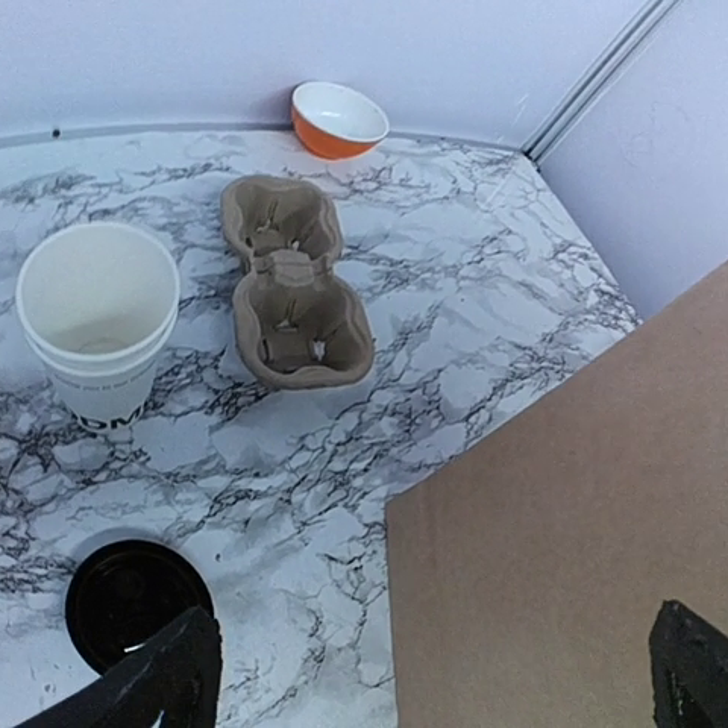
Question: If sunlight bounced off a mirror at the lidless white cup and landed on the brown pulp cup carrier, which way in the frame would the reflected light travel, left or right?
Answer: right

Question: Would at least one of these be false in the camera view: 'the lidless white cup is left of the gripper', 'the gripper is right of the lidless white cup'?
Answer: no

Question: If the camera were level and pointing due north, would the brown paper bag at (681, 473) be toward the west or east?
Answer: east

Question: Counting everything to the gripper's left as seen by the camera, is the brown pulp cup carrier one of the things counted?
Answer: yes

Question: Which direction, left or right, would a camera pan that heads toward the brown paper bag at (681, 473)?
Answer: right

